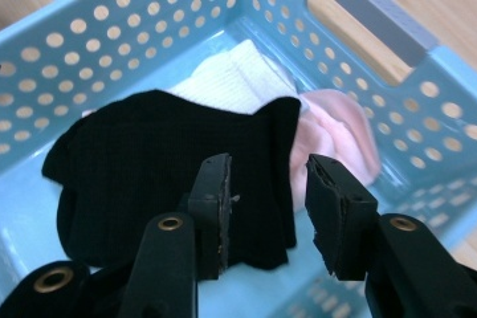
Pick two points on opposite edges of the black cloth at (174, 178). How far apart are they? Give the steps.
Real size ≈ 14.6 cm
Edge pixels: (46, 176), (288, 180)
Size in the image = √((288 - 46)² + (180 - 176)²) = 242 px
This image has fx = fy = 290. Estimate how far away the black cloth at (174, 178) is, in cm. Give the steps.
Depth = focal length × real size / size in the image = 290 × 14.6 / 242 = 17.5 cm
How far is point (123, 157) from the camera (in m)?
0.17
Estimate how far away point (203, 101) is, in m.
0.19
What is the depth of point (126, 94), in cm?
22.3
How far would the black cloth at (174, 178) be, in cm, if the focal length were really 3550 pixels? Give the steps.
Depth = focal length × real size / size in the image = 3550 × 14.6 / 242 = 214.2 cm
